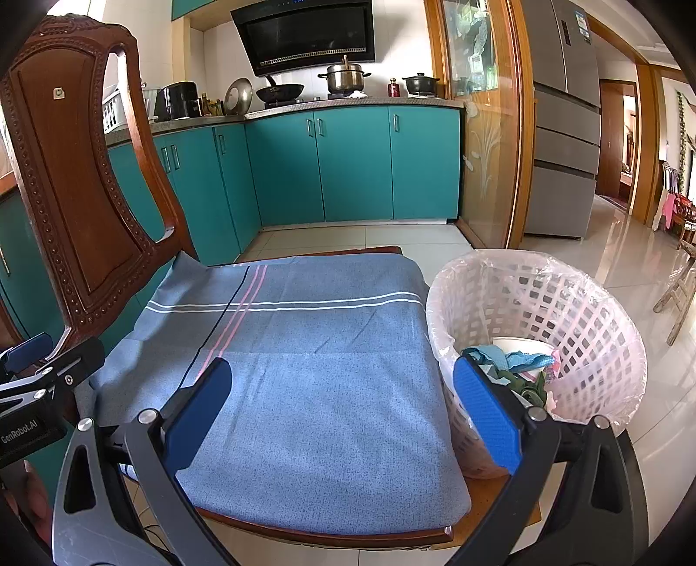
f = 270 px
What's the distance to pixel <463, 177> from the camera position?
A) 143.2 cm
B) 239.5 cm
A
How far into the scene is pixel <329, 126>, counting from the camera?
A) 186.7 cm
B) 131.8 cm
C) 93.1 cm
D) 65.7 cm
B
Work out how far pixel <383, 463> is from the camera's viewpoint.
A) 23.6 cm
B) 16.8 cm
B
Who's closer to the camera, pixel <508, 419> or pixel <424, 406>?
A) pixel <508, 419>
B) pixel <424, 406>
A
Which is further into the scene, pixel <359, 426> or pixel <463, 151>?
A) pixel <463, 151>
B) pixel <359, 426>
A
